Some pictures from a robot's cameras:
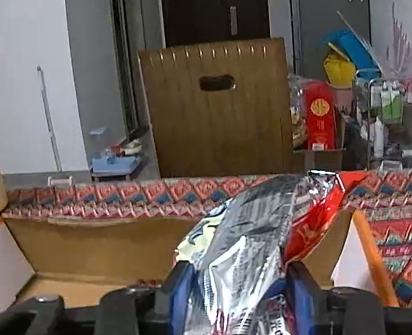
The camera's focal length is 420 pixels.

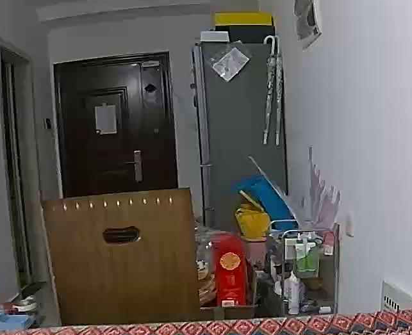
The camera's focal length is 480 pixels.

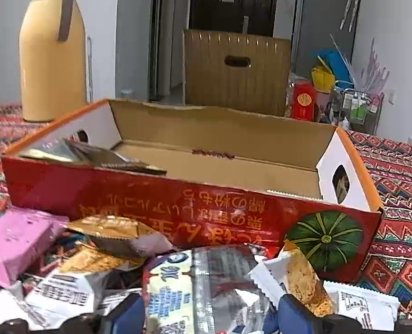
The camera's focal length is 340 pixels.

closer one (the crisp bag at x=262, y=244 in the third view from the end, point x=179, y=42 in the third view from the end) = The crisp bag at x=262, y=244 in the third view from the end.
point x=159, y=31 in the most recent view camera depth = 3.7 m.
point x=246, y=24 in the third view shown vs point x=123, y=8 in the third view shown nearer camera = Point x=123, y=8 in the third view shown.
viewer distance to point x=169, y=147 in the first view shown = 1.1 m.
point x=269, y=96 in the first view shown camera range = 1.1 m.
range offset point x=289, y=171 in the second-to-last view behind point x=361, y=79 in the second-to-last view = 1.3 m.
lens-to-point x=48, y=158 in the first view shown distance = 2.9 m.
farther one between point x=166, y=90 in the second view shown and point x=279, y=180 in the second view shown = Point x=166, y=90 in the second view shown.
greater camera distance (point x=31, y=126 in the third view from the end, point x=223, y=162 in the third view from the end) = Point x=31, y=126 in the third view from the end.
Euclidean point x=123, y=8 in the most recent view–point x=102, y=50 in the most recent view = 0.4 m.
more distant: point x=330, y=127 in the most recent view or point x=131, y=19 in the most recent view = Point x=131, y=19 in the most recent view.
